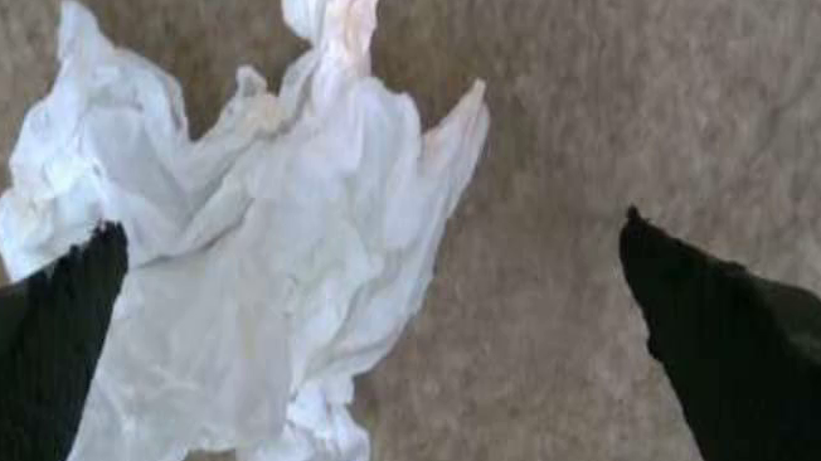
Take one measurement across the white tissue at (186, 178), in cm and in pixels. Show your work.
True size: about 8.4 cm
Opposite edges: (25, 121), (431, 266)
Size in the image = sqrt((431 - 25)^2 + (266 - 121)^2) = 431 px
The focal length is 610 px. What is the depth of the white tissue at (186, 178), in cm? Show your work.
Depth = focal length * true size / size in the image = 610 * 8.4 / 431 = 11.9 cm
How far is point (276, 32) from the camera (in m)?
0.117
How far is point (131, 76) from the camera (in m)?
0.116
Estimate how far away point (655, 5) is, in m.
0.104
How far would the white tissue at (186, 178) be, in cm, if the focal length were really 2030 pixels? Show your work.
Depth = focal length * true size / size in the image = 2030 * 8.4 / 431 = 39.6 cm
